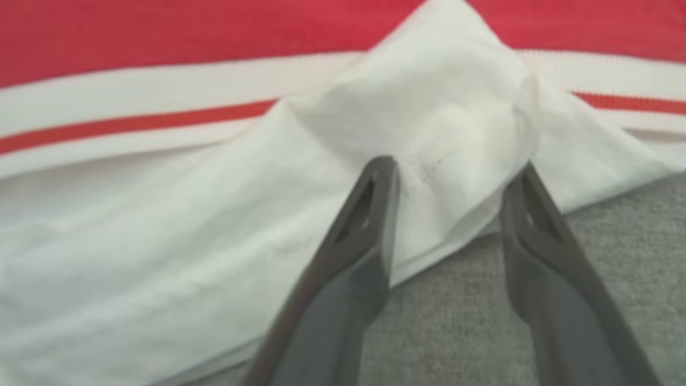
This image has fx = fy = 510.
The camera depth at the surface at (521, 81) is 10 centimetres.
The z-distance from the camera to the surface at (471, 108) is 10 centimetres.
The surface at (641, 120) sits 9 centimetres from the camera.
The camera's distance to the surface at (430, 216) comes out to 11 centimetres.
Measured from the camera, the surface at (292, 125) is 11 centimetres away.
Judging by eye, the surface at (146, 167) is 12 centimetres from the camera.
